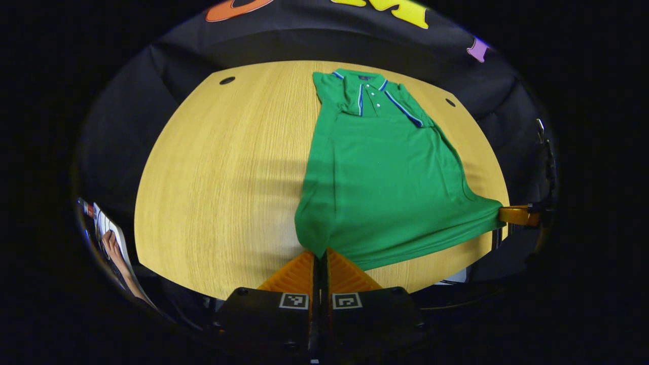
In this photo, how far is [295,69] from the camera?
35.8 cm

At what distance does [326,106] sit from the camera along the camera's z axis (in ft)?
0.947

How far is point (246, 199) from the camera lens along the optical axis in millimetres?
208

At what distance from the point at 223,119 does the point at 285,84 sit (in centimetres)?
18.0

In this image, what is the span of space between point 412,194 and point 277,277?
9.09 inches

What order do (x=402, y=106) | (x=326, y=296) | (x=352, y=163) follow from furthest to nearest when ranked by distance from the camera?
(x=402, y=106) > (x=352, y=163) > (x=326, y=296)

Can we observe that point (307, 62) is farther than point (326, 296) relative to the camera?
Yes

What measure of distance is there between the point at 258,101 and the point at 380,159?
11.20 inches

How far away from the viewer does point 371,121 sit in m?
0.285

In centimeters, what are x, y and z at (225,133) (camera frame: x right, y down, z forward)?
(-18.2, -11.1, 25.1)

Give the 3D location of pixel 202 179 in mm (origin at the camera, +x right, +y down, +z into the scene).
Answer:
(-198, -11, 212)

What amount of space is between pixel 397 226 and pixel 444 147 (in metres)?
0.246

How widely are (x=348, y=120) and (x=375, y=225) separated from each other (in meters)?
0.215

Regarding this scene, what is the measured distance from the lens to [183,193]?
198 millimetres

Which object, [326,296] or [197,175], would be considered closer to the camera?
[326,296]

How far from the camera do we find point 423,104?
1.153 ft

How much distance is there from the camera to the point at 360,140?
266 millimetres

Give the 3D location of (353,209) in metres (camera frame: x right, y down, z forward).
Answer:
(0.040, 0.037, 0.212)

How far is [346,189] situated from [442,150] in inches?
9.89

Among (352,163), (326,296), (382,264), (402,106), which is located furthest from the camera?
(402,106)

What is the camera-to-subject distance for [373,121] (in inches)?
11.25

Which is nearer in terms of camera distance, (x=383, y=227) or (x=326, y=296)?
(x=326, y=296)

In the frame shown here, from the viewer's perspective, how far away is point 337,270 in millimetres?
105
